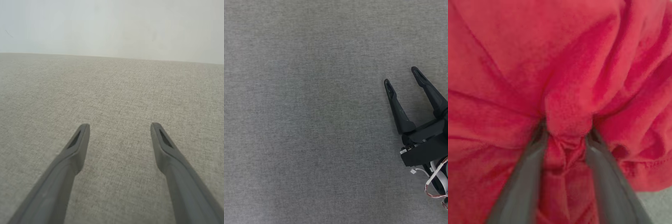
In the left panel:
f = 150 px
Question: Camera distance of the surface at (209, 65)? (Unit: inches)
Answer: 8.9 in

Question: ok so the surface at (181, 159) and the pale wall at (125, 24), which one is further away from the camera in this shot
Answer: the pale wall at (125, 24)

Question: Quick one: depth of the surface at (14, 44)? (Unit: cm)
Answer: 65.7 cm

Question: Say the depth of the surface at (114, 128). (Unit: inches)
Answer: 5.2 in

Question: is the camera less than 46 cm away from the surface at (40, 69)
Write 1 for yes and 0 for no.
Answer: 1

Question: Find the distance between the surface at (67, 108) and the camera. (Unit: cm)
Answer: 16.4 cm

